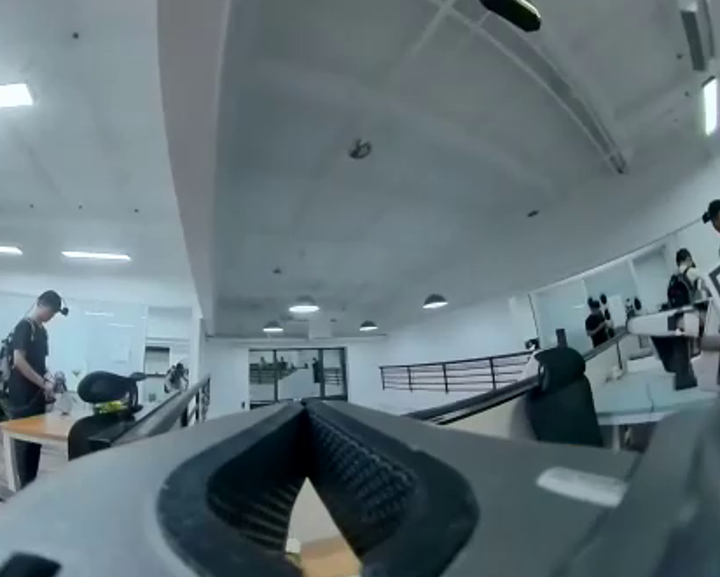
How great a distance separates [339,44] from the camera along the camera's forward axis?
1.741m

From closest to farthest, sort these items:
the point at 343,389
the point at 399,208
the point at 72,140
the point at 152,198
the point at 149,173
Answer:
the point at 72,140
the point at 149,173
the point at 152,198
the point at 399,208
the point at 343,389

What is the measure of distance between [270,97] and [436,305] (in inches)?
200.07

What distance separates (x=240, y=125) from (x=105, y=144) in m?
1.765

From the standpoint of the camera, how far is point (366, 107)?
95.66 inches

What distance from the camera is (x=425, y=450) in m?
0.074

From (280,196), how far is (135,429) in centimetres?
345.7

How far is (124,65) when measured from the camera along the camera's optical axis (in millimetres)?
1292

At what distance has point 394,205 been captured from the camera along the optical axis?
4214 millimetres

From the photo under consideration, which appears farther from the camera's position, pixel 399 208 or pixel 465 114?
pixel 399 208

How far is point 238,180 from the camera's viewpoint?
3.029 m

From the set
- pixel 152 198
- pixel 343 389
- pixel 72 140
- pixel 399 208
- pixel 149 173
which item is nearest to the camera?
pixel 72 140

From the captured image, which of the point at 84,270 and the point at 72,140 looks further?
the point at 84,270

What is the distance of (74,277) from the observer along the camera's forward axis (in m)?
3.117

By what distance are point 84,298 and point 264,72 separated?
16.076 feet

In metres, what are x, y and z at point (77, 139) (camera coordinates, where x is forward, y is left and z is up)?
(1.685, 3.175, 1.767)

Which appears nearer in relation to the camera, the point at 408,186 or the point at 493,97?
the point at 493,97

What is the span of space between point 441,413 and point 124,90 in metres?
3.487

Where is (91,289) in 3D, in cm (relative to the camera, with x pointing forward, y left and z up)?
(330.3, 486.1, -8.4)

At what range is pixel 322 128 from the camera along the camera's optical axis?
2.569m

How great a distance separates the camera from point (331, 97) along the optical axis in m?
2.232

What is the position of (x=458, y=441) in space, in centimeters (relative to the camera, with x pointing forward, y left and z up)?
(7.8, -3.3, -4.8)

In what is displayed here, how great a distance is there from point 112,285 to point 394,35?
569.5 cm
